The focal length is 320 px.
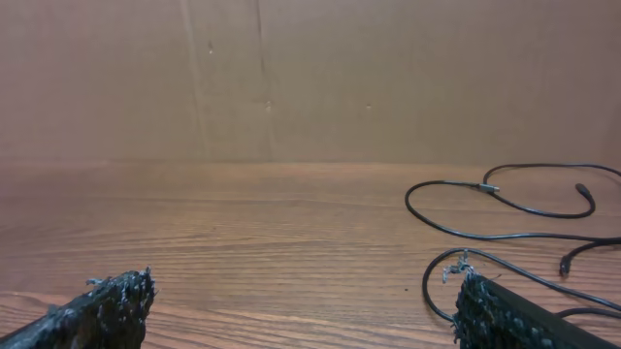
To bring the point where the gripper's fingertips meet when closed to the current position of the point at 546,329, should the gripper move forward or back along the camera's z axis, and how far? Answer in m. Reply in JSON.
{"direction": "back", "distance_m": 0.032}

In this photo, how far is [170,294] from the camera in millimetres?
338

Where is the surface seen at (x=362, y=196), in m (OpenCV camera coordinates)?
(0.088, 0.037, 0.506)

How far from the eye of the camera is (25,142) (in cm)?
73.0

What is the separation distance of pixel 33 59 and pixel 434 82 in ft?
2.603

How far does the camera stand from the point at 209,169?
0.637 m

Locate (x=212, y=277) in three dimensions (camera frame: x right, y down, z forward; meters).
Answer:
(-0.109, 0.119, 0.357)

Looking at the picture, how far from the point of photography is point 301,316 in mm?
304

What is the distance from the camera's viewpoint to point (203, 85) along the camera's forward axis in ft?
2.005

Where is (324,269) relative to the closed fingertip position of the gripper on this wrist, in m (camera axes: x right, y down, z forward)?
(0.020, 0.075, 0.266)

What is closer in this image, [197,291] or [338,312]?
[338,312]

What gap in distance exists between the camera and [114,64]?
2.033 ft

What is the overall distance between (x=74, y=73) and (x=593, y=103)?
3.180 feet

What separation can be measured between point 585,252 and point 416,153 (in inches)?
11.67

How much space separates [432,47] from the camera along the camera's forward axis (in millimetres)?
525

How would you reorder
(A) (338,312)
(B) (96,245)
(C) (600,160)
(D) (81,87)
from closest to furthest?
(A) (338,312) < (B) (96,245) < (C) (600,160) < (D) (81,87)

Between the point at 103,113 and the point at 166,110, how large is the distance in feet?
0.491

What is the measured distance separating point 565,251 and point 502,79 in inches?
11.81

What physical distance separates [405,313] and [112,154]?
0.697 metres

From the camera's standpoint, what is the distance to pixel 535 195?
48.1cm

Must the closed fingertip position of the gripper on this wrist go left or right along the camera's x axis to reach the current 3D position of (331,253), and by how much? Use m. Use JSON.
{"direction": "right", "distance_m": 0.029}

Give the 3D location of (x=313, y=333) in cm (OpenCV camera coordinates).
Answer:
(0.6, 14.7, 28.6)

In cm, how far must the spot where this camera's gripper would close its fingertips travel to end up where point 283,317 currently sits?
23.5

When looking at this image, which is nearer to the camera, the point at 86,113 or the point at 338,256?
the point at 338,256

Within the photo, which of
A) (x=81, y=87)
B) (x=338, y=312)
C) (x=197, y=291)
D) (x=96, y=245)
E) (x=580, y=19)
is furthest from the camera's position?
(x=81, y=87)

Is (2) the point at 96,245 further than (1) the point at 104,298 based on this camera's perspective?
Yes

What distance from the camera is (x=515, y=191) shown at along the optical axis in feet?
1.617
